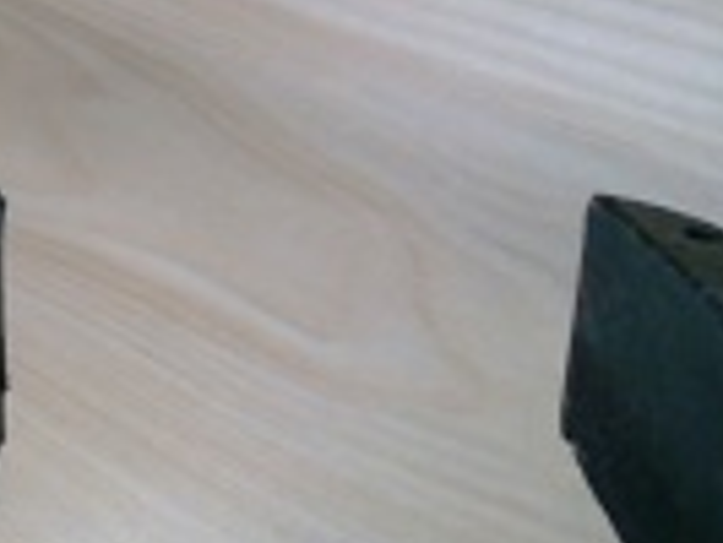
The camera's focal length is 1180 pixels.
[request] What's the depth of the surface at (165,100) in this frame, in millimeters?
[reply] It's about 262 millimeters away.
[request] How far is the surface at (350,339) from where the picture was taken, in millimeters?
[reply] Somewhere near 230 millimeters.
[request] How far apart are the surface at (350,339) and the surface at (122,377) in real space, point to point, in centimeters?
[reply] About 5.2 centimeters apart.
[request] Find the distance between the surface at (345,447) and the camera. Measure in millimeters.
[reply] Looks like 225 millimeters.
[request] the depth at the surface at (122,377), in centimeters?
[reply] Estimated at 24.7 centimeters.
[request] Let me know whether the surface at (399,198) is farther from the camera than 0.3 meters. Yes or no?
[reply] No.
